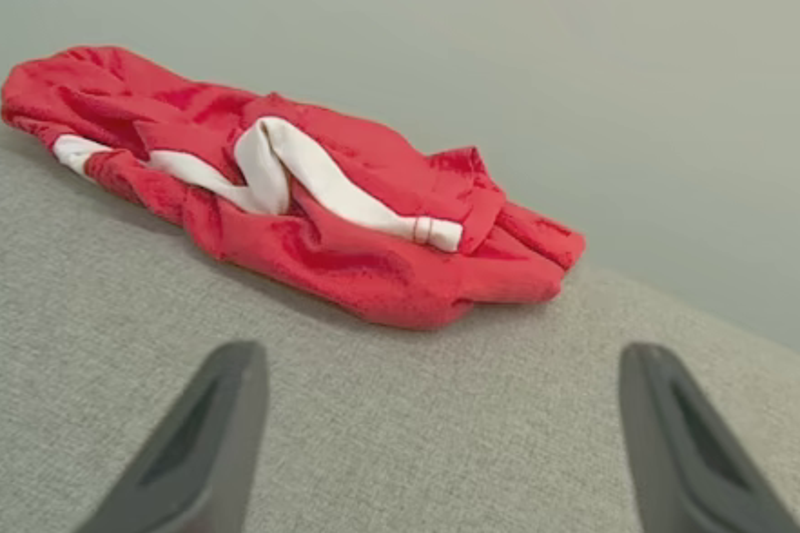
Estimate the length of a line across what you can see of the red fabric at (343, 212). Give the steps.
True span ≈ 24.2 cm
Edge pixels: (5, 116), (561, 274)
Span in pixels = √((561 - 5)² + (274 - 116)²) = 578 px
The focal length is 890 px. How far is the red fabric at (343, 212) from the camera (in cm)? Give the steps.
Depth = focal length · true span / span in pixels = 890 · 24.2 / 578 = 37.3 cm
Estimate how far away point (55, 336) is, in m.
0.286
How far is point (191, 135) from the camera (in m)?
0.358
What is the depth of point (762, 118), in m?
0.649
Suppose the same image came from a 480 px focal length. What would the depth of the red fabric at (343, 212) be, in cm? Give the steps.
Depth = focal length · true span / span in pixels = 480 · 24.2 / 578 = 20.1 cm
